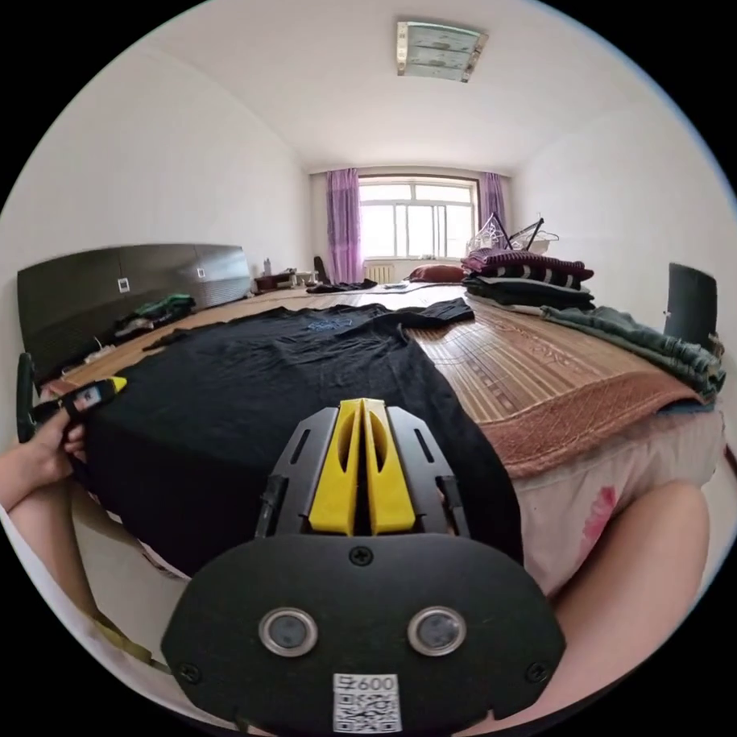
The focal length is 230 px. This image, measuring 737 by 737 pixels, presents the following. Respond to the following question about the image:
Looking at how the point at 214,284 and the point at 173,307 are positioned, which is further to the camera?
the point at 214,284

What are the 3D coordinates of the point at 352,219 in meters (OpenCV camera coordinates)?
(-0.357, -3.355, 4.487)

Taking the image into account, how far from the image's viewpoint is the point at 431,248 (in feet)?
15.510

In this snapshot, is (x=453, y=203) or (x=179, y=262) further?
(x=453, y=203)

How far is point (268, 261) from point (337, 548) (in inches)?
159.95

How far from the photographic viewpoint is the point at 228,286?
246.5cm

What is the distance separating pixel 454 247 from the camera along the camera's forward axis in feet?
15.175

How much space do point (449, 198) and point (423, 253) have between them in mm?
1552

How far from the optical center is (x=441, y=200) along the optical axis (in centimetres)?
429.8

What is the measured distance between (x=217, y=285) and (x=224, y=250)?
1.824ft

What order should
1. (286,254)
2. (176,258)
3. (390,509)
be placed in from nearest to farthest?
(390,509)
(176,258)
(286,254)

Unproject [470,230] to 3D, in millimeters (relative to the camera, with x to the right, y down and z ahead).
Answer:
(2373, -3210, 4417)

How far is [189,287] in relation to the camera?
6.054 feet

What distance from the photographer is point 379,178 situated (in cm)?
420.2

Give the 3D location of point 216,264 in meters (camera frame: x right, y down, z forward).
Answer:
(-1.857, -1.286, 2.244)

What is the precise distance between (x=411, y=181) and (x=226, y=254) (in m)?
4.388

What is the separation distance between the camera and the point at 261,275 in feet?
10.749

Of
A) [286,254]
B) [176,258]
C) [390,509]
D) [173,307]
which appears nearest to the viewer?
[390,509]

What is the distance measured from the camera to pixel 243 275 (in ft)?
9.119

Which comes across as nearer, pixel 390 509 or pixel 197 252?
pixel 390 509

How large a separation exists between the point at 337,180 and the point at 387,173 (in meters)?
1.174

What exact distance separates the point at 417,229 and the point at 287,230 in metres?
2.873

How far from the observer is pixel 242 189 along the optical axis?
7.999 feet
